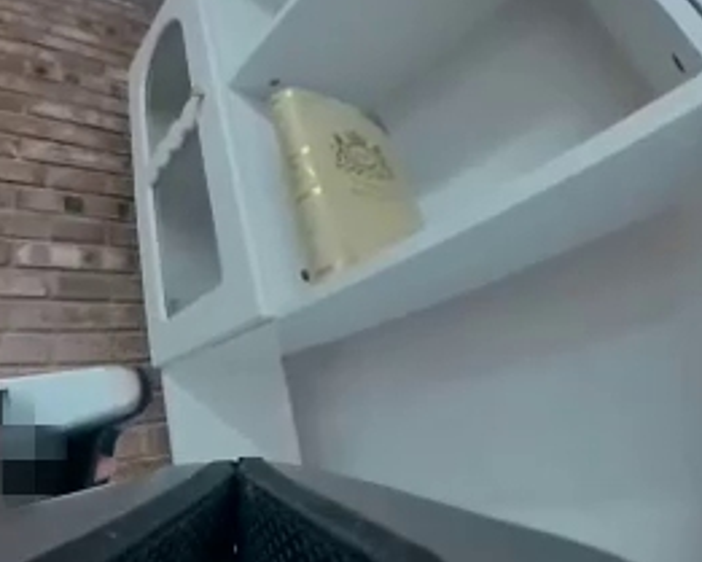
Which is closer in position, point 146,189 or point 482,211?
point 482,211

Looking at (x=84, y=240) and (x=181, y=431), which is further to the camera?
(x=84, y=240)

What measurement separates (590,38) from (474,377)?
0.443m

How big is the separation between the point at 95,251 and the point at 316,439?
55.1 cm

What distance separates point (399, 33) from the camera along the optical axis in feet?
1.583

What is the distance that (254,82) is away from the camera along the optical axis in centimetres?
49.1

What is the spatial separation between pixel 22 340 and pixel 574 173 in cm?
73.0

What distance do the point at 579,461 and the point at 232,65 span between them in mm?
681

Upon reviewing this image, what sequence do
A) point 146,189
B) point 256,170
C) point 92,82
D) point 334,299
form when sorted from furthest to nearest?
point 92,82 > point 146,189 > point 256,170 > point 334,299

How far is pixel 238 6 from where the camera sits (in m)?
0.587

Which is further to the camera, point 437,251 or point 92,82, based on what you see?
point 92,82

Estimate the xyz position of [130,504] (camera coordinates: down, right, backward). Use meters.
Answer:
(0.050, -0.045, -0.074)

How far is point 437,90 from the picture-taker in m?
0.554

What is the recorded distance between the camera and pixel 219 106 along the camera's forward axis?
459 mm

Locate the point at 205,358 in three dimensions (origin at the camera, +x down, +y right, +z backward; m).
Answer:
(0.116, -0.205, -0.556)

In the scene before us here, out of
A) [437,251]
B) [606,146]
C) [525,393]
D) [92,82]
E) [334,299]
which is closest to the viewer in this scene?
[606,146]

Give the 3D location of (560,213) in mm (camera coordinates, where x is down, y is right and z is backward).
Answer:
(-48, 160, -306)

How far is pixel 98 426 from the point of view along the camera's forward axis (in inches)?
5.95

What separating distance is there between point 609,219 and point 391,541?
390 millimetres

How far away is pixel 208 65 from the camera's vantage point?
0.481 metres

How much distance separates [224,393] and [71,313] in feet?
1.008

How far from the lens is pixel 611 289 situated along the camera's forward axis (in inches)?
18.30

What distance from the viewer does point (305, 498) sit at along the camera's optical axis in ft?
0.285
